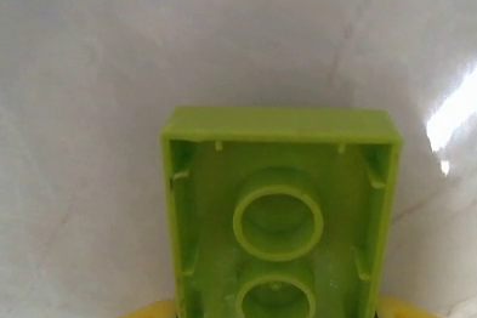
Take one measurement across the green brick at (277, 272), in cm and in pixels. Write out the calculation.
Actual size ≈ 3.0 cm
Edge pixels: (176, 272), (380, 272)
Size in pixels = 380 - 176 = 204 px
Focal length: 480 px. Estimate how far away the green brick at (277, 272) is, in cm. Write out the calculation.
Depth = focal length · actual size / size in pixels = 480 · 3.0 / 204 = 7.1 cm
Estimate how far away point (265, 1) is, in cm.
7.2
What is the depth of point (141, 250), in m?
0.090
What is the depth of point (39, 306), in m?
0.096
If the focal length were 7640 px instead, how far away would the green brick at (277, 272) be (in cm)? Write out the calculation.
Depth = focal length · actual size / size in pixels = 7640 · 3.0 / 204 = 112.4 cm
